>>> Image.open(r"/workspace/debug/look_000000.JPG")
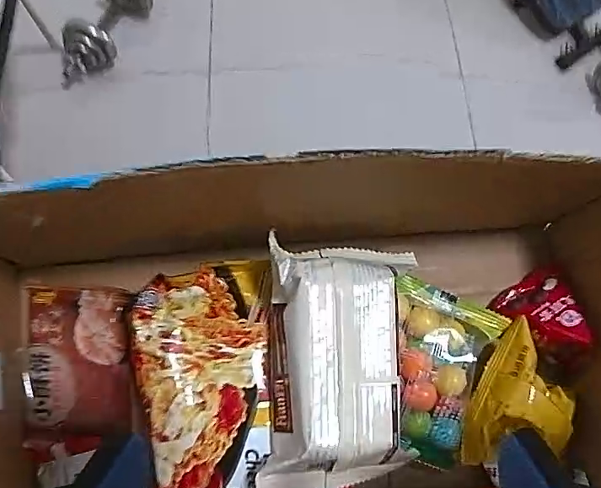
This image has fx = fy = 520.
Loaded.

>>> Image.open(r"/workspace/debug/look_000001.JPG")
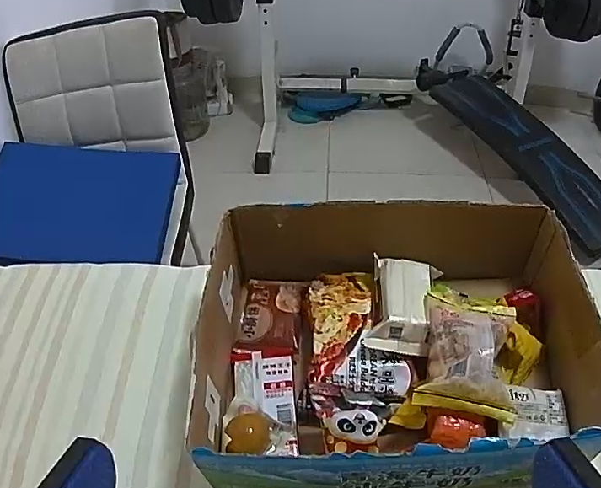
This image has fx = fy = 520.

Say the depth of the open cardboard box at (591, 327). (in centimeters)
37.5
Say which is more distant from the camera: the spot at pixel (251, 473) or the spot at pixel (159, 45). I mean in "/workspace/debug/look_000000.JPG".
spot at pixel (159, 45)
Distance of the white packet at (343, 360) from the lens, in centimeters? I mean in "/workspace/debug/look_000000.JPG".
22.8
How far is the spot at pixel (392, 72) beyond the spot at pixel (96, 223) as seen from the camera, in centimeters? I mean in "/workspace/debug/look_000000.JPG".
95.2
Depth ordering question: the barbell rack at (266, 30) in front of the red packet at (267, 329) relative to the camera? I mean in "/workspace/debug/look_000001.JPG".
no
